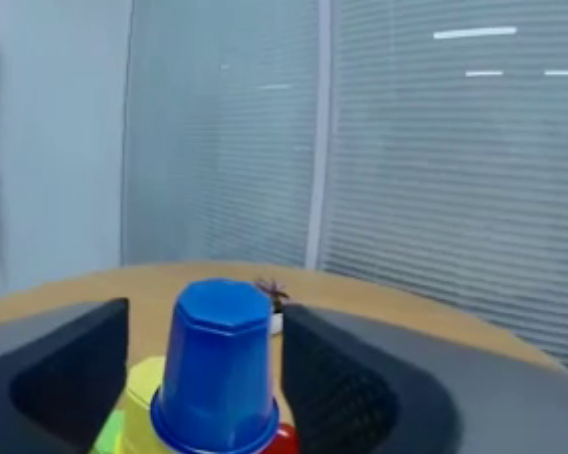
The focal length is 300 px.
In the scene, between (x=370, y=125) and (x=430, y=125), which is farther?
(x=370, y=125)

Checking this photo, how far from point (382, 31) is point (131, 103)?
1.174 m

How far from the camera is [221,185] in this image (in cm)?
101.6

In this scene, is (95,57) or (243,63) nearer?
(243,63)

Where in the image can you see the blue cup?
(217, 374)

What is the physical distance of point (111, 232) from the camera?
1.448m

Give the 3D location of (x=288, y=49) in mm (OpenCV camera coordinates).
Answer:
(31, -507, 788)

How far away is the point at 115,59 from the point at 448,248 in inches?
64.13

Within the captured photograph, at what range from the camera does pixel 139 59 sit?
117.6 centimetres

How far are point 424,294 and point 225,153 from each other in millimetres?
709

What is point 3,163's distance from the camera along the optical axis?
991mm

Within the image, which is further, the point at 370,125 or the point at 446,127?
the point at 370,125

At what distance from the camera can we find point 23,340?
0.057 metres

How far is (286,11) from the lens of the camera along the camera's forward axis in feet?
2.497

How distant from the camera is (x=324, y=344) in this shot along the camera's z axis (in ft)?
0.285

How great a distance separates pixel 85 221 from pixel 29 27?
41.30 inches

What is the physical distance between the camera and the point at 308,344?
0.313ft

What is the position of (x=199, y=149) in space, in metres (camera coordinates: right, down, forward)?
(-0.302, -0.276, 1.046)
